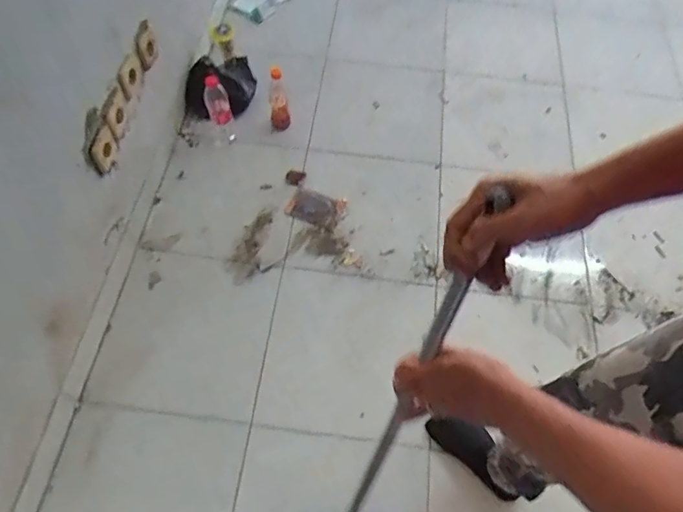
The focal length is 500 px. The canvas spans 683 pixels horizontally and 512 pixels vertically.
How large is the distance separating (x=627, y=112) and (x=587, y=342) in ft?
2.906

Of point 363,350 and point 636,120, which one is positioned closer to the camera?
point 363,350

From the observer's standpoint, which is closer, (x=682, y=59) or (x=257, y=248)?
(x=257, y=248)

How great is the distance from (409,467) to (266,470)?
0.310 metres

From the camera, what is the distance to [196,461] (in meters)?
1.140

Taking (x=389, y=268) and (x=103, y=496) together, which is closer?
(x=103, y=496)

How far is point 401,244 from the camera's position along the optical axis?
1357mm

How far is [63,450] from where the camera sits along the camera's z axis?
107.6cm

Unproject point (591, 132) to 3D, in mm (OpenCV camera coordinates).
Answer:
(794, -391, 1587)

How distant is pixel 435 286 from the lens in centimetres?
130.0

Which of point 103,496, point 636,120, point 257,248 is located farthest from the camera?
point 636,120

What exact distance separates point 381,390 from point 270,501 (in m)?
0.342

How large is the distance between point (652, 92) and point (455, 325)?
3.851 ft

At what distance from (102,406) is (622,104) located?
1806mm

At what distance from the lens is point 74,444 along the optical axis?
42.82 inches

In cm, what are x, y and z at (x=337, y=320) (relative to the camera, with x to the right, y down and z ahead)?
(-0.9, 15.6, 120.8)

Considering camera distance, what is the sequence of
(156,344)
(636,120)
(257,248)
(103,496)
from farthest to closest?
1. (636,120)
2. (257,248)
3. (156,344)
4. (103,496)

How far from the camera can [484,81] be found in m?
1.659

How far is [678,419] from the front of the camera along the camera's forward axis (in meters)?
0.575

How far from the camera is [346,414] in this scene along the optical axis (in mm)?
1150

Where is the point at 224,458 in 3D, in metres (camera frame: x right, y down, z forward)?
(-0.270, 0.465, 1.149)

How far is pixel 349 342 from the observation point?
120.4cm

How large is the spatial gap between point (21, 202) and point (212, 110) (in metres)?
0.519
